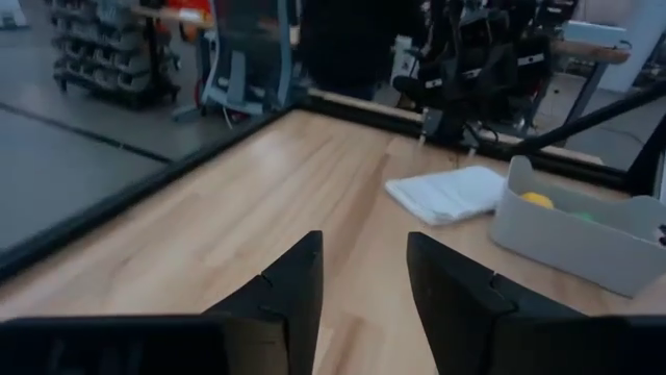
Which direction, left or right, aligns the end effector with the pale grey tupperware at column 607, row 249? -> Right.
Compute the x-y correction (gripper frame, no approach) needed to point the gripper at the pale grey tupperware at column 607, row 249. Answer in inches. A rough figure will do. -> Right 12 inches, then down 6 inches.
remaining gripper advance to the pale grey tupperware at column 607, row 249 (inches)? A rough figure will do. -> 10 inches.
